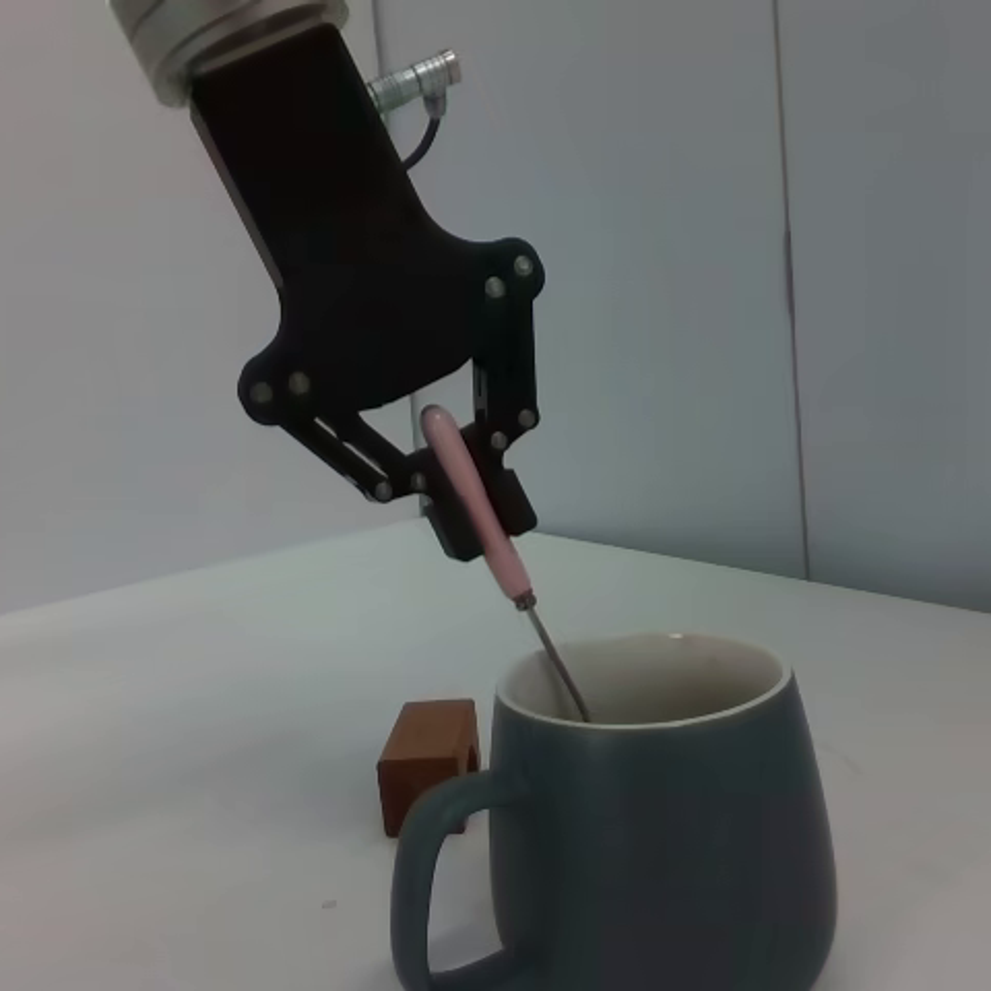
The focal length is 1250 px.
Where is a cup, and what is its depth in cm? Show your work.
Position in the image: (663, 857)
Edges: (411, 812), (824, 812)
Size in the image = 824 - 411 = 413 px
Actual size ≈ 10.6 cm
Depth = focal length · actual size / size in the image = 1250 · 10.6 / 413 = 32.1 cm
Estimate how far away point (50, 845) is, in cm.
48.7
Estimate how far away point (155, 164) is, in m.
0.89
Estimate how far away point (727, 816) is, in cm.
30.2
